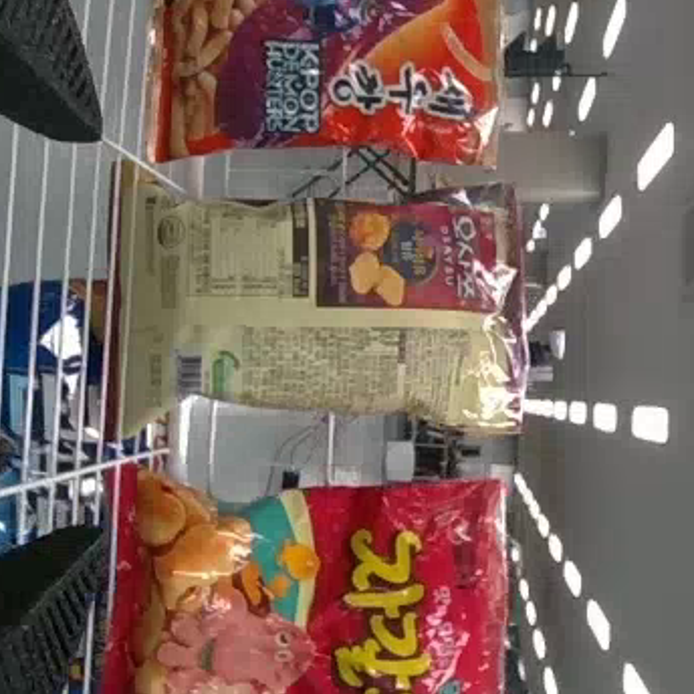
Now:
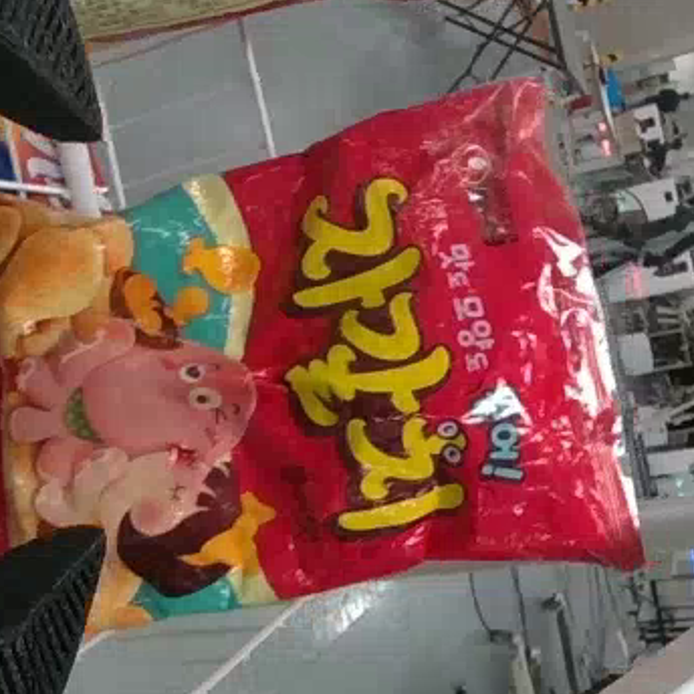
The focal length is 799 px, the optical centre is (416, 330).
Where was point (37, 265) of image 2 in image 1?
[195, 548]
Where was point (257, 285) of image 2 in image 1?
[317, 578]
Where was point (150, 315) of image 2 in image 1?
[255, 591]
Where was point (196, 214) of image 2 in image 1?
[285, 519]
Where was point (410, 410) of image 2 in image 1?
[405, 687]
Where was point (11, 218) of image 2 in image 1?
[177, 509]
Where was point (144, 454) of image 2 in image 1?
[236, 683]
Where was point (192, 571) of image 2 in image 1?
out of view
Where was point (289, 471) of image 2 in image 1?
out of view
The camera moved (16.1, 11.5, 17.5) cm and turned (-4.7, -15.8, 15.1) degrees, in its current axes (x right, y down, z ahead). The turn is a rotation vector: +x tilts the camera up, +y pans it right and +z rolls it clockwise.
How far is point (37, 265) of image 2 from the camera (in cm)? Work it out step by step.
Same point in image 1: (195, 548)
Lens distortion: small
Corrected for the turn = (195, 548) rotated by (4.7, 15.8, -15.1) degrees = (473, 494)
Disparity in x = 473 - 37 = 436 px
Pixels from centre = 473 - 416 = 57 px
Depth = (focal length * move right - pixels from centre * move ahead) / disparity = (799 * 16.1 - 57 * 17.5) / 436 = (12863.9 - 997.5) / 436 = 11866.4 / 436 = 27.2 cm
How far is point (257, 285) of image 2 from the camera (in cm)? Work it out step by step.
Same point in image 1: (317, 578)
Lens distortion: small
Corrected for the turn = (317, 578) rotated by (4.7, 15.8, -15.1) degrees = (596, 499)
Disparity in x = 596 - 257 = 339 px
Pixels from centre = 596 - 416 = 180 px
Depth = (focal length * move right - pixels from centre * move ahead) / disparity = (799 * 16.1 - 180 * 17.5) / 339 = (12863.9 - 3150) / 339 = 9713.9 / 339 = 28.7 cm
